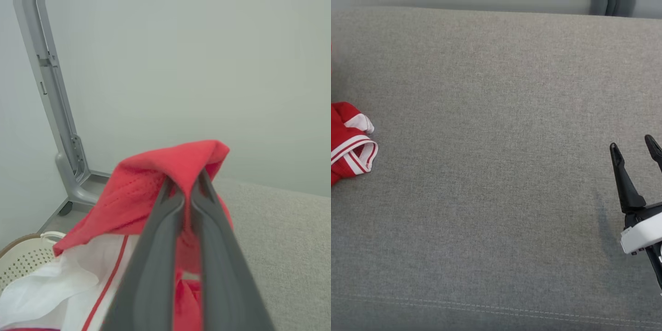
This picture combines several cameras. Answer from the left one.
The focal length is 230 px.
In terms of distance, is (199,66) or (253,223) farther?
(199,66)

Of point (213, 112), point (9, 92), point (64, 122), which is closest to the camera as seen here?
point (9, 92)

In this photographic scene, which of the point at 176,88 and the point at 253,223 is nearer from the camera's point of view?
the point at 253,223

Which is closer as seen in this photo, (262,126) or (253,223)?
(253,223)

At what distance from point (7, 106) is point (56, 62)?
0.816 feet

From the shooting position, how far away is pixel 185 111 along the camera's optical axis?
2.167ft

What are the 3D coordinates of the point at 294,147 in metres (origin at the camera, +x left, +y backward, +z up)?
(-0.369, -0.622, 0.051)

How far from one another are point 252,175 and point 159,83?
0.408 metres

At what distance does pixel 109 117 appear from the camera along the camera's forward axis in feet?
2.481

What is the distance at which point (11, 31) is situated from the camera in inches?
19.01

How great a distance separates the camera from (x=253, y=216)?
35.6 cm

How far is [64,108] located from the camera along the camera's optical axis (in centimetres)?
78.1

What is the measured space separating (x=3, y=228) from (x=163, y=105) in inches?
20.92

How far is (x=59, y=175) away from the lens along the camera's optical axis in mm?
742

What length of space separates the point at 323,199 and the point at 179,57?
465mm

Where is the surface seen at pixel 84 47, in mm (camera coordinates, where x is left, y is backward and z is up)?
(230, -635, 338)

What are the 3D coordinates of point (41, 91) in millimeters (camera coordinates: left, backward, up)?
(329, -601, 197)

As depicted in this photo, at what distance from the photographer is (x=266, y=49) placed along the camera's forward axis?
50.6 centimetres

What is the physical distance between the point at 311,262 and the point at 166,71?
0.538 m

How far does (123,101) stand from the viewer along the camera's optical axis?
2.308 feet

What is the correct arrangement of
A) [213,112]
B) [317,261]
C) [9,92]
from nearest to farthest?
[317,261] → [9,92] → [213,112]

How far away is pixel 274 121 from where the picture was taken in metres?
0.597

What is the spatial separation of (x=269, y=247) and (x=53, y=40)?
75.1 cm
